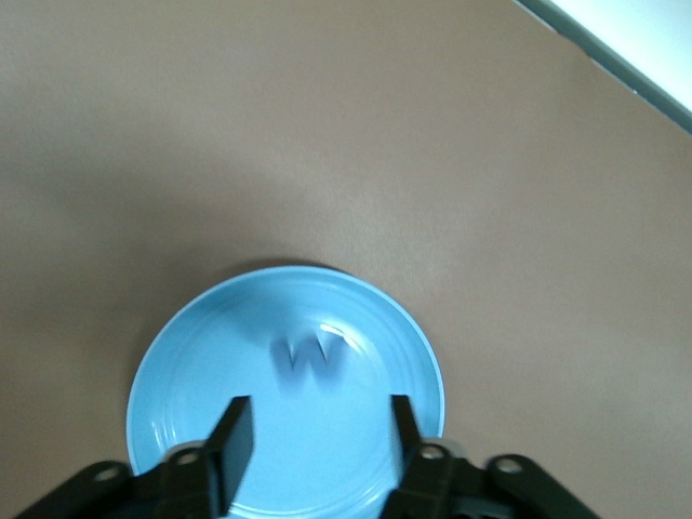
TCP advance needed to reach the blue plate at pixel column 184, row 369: 9.4 centimeters
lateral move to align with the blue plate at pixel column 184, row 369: left: 9.0 centimeters
